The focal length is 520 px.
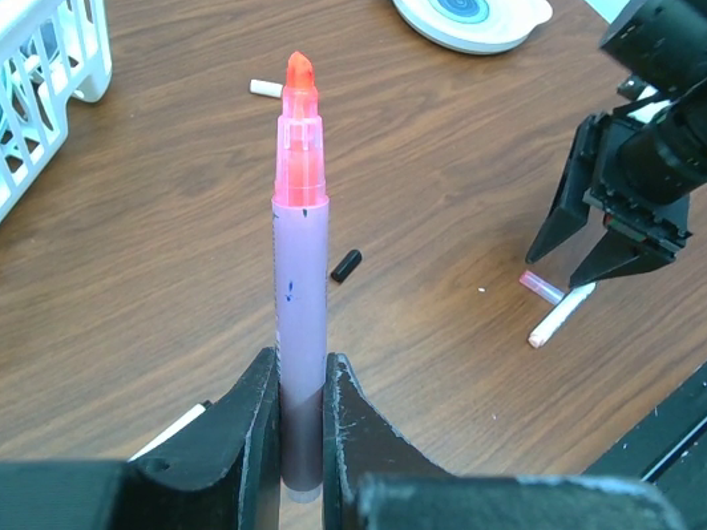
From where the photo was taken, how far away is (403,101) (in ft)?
1.804

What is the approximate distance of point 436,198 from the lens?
0.497 m

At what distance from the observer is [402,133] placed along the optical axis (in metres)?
0.528

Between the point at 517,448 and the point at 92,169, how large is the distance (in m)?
0.412

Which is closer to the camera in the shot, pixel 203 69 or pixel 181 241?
pixel 181 241

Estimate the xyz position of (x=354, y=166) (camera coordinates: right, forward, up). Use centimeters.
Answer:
(0.0, 49.3, 9.3)

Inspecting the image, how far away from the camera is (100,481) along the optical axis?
1.33 inches

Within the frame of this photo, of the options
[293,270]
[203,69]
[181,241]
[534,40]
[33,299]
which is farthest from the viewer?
[534,40]

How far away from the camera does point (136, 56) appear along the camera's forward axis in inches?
19.62

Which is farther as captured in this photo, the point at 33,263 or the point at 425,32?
the point at 425,32

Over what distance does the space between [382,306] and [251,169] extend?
17.0 centimetres

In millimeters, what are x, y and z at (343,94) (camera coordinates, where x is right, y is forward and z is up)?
(-11, 536, 175)

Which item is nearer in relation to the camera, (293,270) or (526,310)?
(293,270)

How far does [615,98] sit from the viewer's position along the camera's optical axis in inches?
25.01

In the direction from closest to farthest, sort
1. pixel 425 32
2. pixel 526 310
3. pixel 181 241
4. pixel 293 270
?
pixel 293 270 < pixel 181 241 < pixel 526 310 < pixel 425 32

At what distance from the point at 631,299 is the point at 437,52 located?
1.114 feet

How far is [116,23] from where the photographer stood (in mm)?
514

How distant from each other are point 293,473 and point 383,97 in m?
0.484

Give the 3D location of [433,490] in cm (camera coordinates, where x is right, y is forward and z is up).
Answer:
(0.5, 3.3, -1.4)

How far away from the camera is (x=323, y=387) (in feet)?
0.378

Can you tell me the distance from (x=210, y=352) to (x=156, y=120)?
0.751ft

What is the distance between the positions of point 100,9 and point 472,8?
435 mm

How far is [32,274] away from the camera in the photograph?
375 mm
